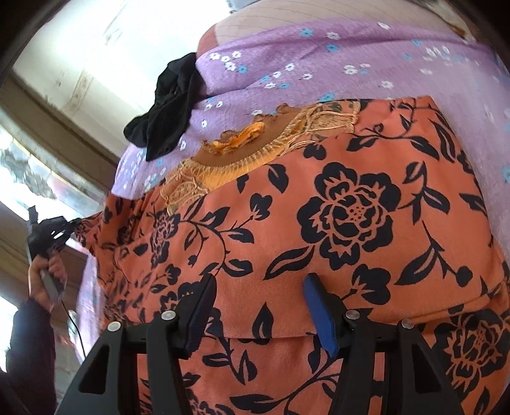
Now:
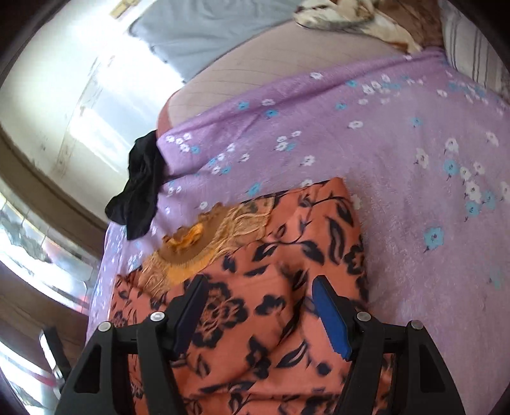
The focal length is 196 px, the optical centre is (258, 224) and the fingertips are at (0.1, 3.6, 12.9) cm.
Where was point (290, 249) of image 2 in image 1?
[395, 142]
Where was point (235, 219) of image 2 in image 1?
[312, 115]
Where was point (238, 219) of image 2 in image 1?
[318, 116]
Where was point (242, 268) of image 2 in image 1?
[332, 156]
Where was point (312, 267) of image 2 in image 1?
[427, 160]
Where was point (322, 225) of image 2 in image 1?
[428, 126]
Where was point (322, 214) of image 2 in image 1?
[426, 117]
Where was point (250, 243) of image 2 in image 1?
[338, 135]
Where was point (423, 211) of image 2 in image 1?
[497, 152]
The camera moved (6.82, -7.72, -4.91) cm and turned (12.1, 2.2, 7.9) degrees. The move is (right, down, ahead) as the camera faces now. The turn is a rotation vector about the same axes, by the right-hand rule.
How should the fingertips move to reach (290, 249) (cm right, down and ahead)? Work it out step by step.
In image 1: (395, 142)
Lens distortion: too large to triangulate
Estimated depth ≈ 18.6 cm
Right of the camera ≈ 3.2 cm
Down from the camera ≈ 2.4 cm
Offset = (right, down, depth) − fingertips = (3.2, 2.4, 18.6) − (0.1, 3.6, 12.9) = (3.1, -1.2, 5.7) cm
Is that point where the fingertips would close? no
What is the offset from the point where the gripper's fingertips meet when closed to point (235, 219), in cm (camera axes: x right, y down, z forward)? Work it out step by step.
In image 1: (312, 115)
Lens distortion: too large to triangulate
Estimated depth ≈ 25.8 cm
Right of the camera = (x − centre x) × depth ÷ focal length = (235 − 258) × 25.8 ÷ 196 = -3.0 cm
Down from the camera = (y − centre y) × depth ÷ focal length = (219 − 224) × 25.8 ÷ 196 = -0.7 cm
Offset = (right, down, depth) − fingertips = (-3.0, -0.7, 25.8) − (0.1, 3.6, 12.9) = (-3.1, -4.3, 12.9) cm
Is that point where the fingertips would close? no
